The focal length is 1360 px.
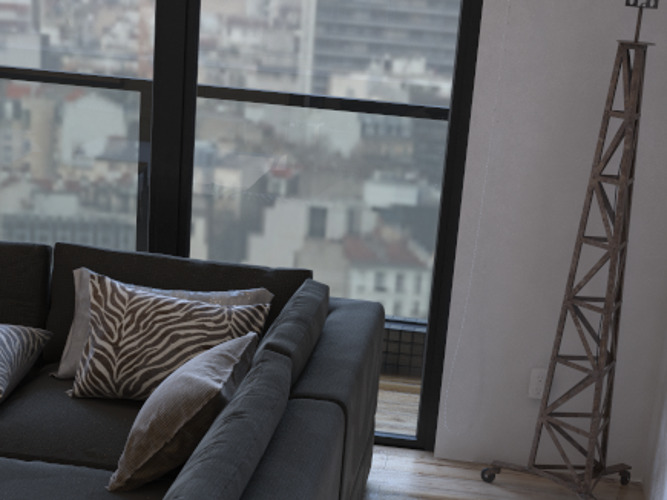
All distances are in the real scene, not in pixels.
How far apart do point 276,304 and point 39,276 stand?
0.72 metres

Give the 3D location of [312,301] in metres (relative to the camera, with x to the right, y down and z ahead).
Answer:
(-0.06, 0.14, 3.65)

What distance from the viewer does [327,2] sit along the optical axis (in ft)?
14.2

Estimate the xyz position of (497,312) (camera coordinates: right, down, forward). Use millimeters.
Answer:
(528, 201, 4382)

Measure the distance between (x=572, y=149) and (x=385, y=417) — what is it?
3.59ft

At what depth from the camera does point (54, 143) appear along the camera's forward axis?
4543 mm

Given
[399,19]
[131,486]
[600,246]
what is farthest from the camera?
[399,19]

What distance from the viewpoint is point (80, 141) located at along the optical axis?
453 centimetres

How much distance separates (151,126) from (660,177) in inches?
64.1

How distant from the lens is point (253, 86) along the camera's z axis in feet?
14.5

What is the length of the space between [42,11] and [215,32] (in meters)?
0.57

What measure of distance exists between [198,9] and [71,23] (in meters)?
0.42

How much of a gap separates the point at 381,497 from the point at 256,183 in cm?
111

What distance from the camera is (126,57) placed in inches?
175

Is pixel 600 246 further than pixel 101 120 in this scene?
No

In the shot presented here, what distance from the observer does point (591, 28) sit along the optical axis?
13.7 feet

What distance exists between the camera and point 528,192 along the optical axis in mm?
4290

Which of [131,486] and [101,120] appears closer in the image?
[131,486]

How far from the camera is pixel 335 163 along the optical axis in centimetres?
444

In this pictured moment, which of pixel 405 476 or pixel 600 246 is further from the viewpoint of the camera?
pixel 405 476

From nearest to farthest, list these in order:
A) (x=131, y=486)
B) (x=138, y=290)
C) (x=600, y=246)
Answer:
(x=131, y=486), (x=138, y=290), (x=600, y=246)

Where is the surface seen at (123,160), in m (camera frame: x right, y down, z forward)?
(-0.69, -0.29, 4.52)

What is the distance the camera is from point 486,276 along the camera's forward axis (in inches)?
172
